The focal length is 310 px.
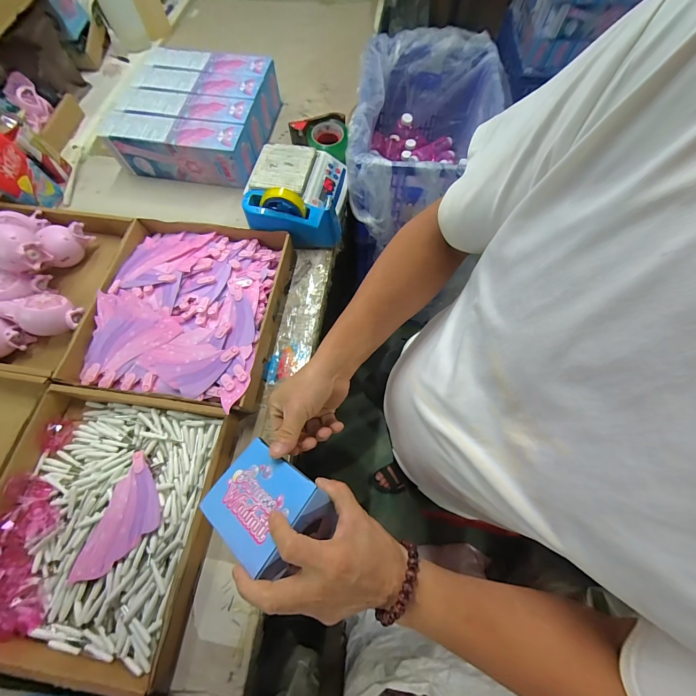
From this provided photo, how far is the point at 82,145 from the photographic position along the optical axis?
33.46 inches

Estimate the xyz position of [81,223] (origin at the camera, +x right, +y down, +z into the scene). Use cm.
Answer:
(-60.5, -28.4, 70.9)

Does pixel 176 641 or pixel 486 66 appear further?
pixel 486 66

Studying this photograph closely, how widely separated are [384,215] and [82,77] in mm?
1014

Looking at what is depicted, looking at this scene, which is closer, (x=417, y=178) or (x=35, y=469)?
(x=35, y=469)

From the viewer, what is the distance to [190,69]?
0.793 meters

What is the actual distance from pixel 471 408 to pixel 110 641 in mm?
617

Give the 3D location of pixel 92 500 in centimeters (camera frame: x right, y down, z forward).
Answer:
(-42.6, 25.4, 51.9)

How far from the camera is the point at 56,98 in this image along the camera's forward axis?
0.861m

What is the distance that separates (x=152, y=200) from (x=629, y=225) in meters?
0.956

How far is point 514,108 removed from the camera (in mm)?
270

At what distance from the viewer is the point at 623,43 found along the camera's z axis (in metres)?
0.160

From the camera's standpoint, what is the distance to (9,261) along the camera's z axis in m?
0.596

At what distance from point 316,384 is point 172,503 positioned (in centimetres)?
37.7

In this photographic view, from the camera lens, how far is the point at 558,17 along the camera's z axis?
1311mm

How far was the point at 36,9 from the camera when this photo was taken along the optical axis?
79.2 cm

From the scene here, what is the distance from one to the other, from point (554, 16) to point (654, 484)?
6.622 feet

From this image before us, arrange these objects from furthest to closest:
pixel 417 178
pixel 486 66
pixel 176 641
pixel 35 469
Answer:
pixel 486 66, pixel 417 178, pixel 35 469, pixel 176 641

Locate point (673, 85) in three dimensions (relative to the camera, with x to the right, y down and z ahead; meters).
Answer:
(0.147, -0.118, 0.141)

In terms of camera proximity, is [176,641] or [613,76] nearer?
[613,76]

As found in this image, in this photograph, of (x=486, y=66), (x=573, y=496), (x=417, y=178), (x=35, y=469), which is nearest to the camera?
(x=573, y=496)

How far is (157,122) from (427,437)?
0.910m

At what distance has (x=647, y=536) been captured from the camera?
169mm
